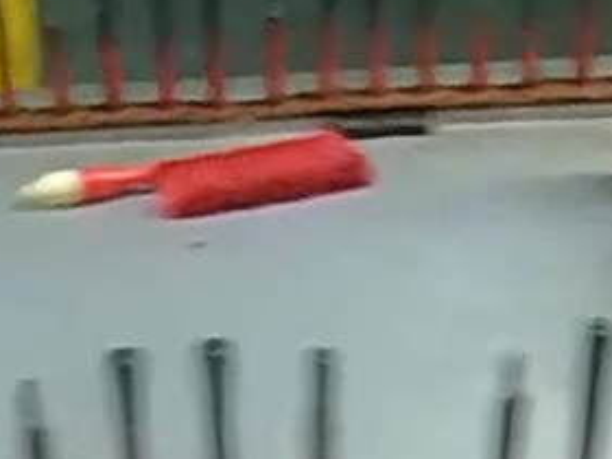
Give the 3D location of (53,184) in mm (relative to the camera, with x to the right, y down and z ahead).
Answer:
(-222, -39, 1261)

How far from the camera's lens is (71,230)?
4.010 feet

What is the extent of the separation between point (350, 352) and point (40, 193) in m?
0.31

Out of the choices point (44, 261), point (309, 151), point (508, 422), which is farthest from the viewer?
point (309, 151)

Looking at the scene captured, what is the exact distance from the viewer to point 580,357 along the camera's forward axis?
821 mm

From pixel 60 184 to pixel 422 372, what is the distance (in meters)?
0.36

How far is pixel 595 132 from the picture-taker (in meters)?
1.36

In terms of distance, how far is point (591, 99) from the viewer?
4.717 feet

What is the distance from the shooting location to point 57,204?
124.5 cm

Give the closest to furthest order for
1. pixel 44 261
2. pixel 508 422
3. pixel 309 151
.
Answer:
pixel 508 422
pixel 44 261
pixel 309 151

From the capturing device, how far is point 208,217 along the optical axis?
4.073ft

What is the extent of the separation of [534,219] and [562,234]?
3.2cm

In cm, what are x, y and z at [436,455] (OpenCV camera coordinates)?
(10.2, 17.8, 115.7)

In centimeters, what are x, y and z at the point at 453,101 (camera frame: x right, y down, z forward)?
(14.2, -12.4, 141.1)

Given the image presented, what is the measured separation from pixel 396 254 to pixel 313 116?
0.671 feet

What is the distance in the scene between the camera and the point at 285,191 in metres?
1.27

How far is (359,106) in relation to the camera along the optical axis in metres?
1.39

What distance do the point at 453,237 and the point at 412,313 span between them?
87 millimetres

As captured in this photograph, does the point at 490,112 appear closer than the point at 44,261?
No

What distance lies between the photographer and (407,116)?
4.558 ft

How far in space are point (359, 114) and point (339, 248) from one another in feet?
0.66

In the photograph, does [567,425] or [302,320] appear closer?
[567,425]

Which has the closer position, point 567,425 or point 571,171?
point 567,425
